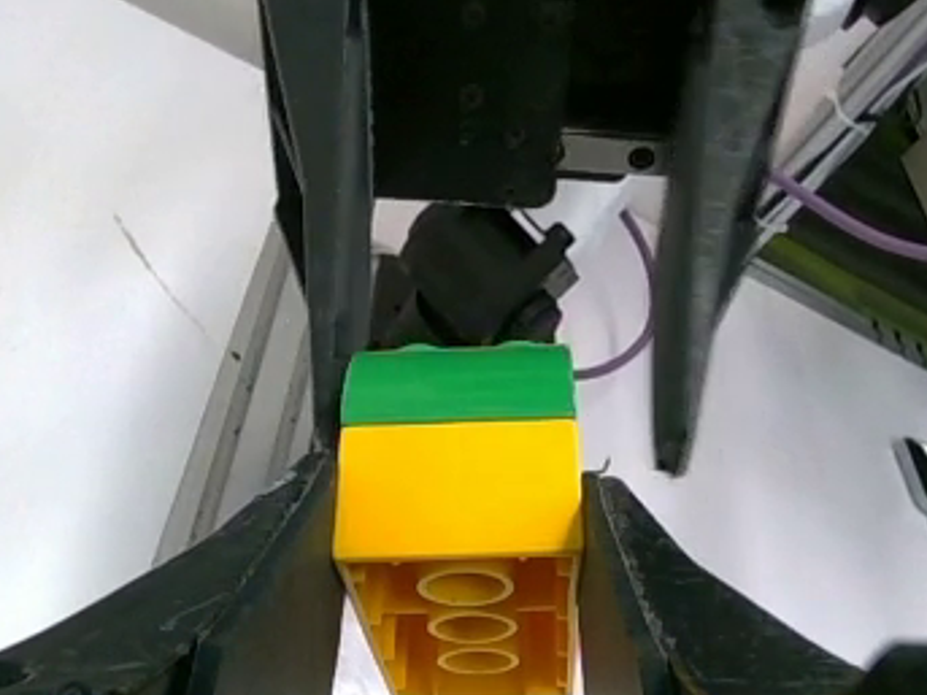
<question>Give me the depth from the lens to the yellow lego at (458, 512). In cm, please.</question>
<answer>I'd estimate 13.5 cm.</answer>
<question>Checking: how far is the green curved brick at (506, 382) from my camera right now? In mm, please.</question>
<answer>It's 145 mm away.</answer>
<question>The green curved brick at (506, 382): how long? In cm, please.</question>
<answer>Around 3.2 cm, longest side.</answer>
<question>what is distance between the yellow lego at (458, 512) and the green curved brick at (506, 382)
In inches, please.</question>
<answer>I'd say 0.8 in.</answer>
